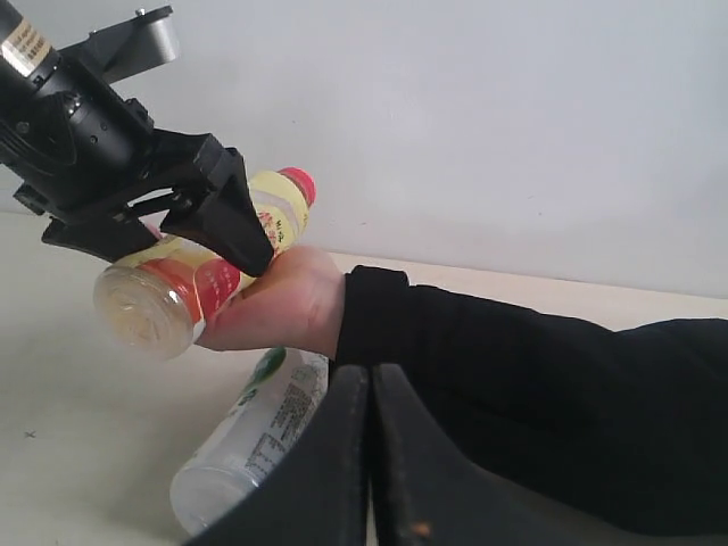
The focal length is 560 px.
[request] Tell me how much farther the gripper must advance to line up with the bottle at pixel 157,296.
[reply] ~5.7 in
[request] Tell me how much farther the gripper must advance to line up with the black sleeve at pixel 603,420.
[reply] ~5.7 in
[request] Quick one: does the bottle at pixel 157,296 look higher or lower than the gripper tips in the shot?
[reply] Higher
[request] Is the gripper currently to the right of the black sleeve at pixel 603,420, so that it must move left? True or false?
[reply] False
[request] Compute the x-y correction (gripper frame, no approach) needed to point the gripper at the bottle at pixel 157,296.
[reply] Left by 3.9 in / down by 1.6 in
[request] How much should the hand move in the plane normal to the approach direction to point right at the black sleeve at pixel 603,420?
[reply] Right by 5.0 in / down by 4.5 in
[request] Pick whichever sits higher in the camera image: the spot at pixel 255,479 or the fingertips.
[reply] The fingertips
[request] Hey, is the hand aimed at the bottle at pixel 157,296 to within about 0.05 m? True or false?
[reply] False
